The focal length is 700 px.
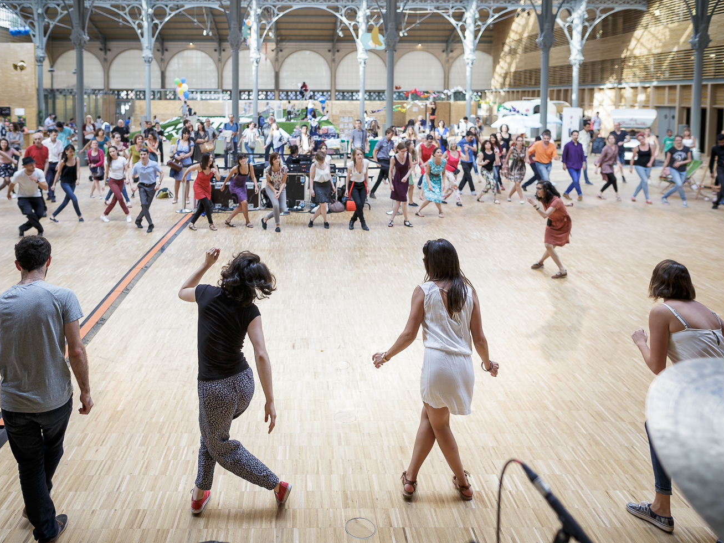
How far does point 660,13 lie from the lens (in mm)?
30786

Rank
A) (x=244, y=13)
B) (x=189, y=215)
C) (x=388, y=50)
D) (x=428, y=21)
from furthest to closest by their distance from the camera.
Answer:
(x=428, y=21), (x=244, y=13), (x=388, y=50), (x=189, y=215)

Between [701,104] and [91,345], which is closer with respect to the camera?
[91,345]

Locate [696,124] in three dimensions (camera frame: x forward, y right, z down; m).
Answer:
(24.24, 11.36, -4.98)

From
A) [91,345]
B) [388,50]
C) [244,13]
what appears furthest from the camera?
[244,13]

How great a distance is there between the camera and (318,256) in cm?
1084

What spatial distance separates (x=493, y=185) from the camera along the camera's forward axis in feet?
57.1

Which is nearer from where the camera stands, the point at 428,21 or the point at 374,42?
the point at 374,42

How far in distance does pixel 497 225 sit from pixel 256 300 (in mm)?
6943

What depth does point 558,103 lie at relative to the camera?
36.0 metres

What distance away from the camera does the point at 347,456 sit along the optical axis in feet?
14.9

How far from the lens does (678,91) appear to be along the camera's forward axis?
96.6 ft

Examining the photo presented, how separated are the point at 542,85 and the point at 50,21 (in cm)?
2561

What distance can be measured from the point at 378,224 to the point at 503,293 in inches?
217

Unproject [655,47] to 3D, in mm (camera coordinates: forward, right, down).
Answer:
(31115, 12797, -9792)

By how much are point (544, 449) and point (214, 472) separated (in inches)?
83.7

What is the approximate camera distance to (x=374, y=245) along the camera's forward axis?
1175 centimetres

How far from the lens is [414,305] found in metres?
3.80

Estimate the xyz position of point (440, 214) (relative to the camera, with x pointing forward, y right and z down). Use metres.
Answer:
(14.83, 1.65, -1.20)

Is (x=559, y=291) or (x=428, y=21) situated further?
(x=428, y=21)

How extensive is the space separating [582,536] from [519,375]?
4.51 m

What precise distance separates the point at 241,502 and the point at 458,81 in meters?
49.1

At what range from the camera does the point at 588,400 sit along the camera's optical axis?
548cm
